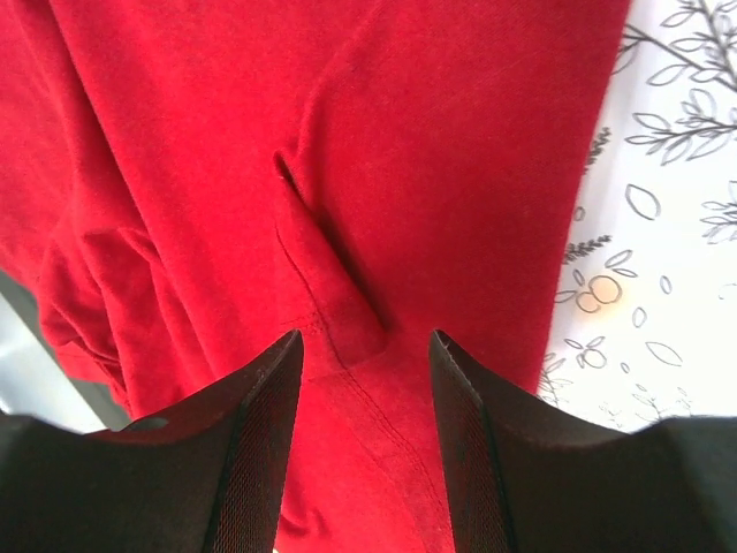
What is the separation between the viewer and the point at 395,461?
21.0cm

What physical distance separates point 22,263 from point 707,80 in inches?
15.90

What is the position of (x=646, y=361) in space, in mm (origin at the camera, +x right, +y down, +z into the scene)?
(81, 23, 131)

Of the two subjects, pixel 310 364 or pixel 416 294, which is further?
pixel 310 364

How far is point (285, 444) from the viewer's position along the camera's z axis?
0.12 metres

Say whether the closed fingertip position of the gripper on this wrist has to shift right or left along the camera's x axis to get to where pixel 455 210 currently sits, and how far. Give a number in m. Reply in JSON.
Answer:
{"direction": "right", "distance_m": 0.028}

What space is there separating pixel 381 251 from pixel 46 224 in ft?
0.86

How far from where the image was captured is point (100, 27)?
167mm

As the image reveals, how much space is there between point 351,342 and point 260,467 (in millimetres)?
89

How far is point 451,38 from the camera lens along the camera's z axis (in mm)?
120

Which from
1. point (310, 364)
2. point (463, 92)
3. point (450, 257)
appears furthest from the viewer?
point (310, 364)

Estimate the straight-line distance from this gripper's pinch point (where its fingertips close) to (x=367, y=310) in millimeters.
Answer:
27

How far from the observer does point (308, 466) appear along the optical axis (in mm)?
257

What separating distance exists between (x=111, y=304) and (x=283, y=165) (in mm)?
141

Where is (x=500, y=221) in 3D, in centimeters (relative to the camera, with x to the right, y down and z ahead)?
(3.9, -1.8, 13.5)

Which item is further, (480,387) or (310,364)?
(310,364)

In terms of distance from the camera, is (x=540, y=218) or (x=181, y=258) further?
(x=181, y=258)

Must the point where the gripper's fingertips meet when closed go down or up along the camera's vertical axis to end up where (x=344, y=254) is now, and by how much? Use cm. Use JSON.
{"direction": "up", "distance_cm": 3.0}

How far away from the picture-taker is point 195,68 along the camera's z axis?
6.55 inches

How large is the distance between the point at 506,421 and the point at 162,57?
0.572ft

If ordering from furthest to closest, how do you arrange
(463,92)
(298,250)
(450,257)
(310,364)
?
(310,364), (298,250), (450,257), (463,92)

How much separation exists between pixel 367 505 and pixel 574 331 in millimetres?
161

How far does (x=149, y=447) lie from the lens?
4.8 cm

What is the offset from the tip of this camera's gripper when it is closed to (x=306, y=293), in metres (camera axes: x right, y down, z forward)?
(-0.023, -0.015, 0.027)

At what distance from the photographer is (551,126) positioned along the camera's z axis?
11.6 centimetres

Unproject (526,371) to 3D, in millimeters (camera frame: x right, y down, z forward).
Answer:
(54, 31, 154)

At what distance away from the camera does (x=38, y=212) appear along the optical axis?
300mm
